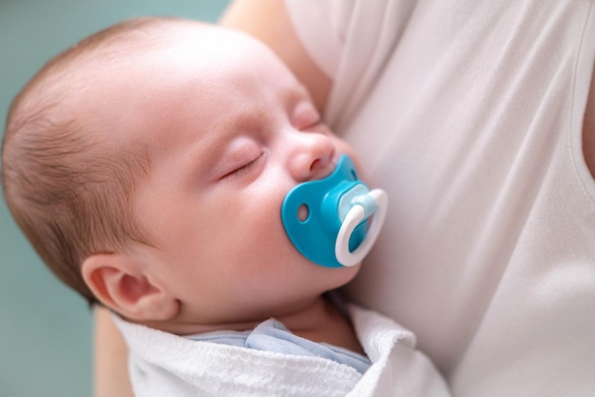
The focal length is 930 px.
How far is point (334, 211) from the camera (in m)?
0.320
